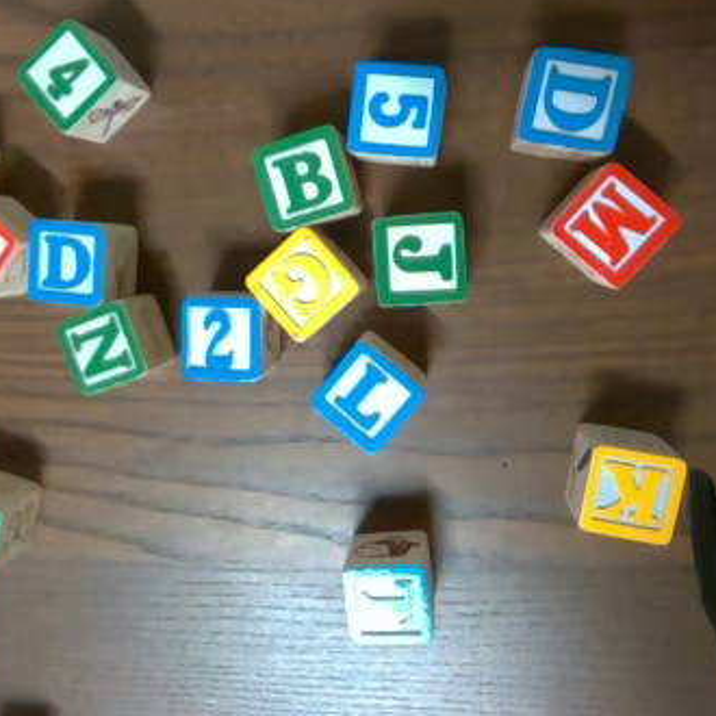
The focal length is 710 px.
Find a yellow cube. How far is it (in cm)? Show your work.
Pixel: (307, 283)
Endpoints: (270, 314), (339, 251)
Size in the image = √((339 − 270)² + (314 − 251)²) = 93 px
Physical size ≈ 3.3 cm
Distance from the camera = focal length × physical size ÷ size in the image = 710 × 3.3 ÷ 93 = 25.2 cm
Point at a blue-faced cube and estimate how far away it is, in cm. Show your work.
Pixel: (576, 85)
Endpoints: (560, 158), (583, 52)
Size in the image = √((583 − 560)² + (158 − 52)²) = 108 px
Physical size ≈ 3.3 cm
Distance from the camera = focal length × physical size ÷ size in the image = 710 × 3.3 ÷ 108 = 21.7 cm
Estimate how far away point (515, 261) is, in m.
0.261
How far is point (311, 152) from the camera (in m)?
0.240
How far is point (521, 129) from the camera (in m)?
0.227
